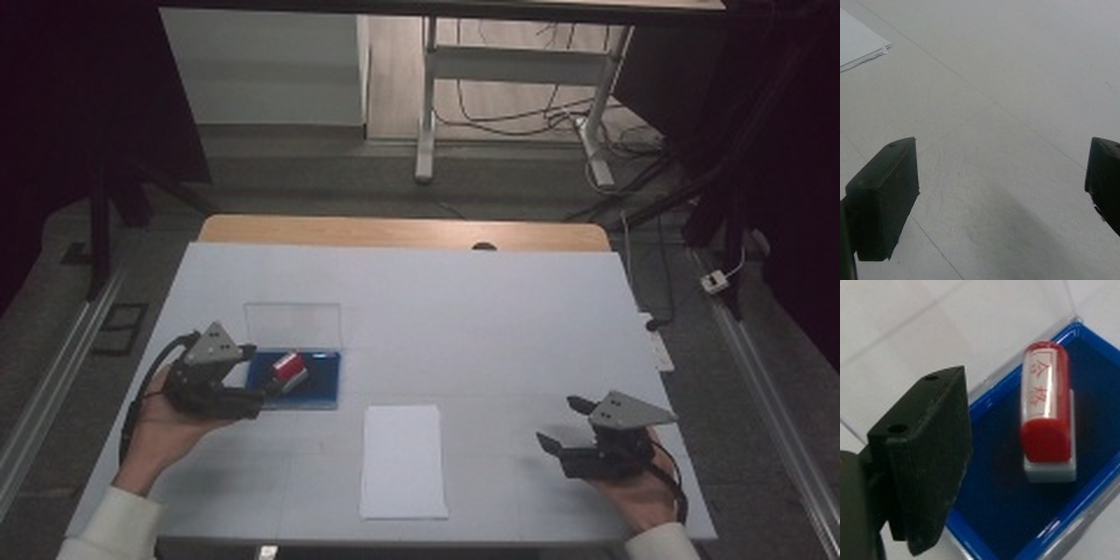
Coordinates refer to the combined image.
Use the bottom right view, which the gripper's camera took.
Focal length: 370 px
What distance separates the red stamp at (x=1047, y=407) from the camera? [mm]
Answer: It's roughly 135 mm from the lens.
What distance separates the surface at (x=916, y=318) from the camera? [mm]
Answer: It's roughly 198 mm from the lens.
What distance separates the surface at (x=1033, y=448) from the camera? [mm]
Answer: It's roughly 149 mm from the lens.
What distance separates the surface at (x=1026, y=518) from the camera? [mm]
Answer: It's roughly 171 mm from the lens.
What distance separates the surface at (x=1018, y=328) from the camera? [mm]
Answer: It's roughly 233 mm from the lens.
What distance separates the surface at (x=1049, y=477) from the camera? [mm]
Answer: It's roughly 170 mm from the lens.
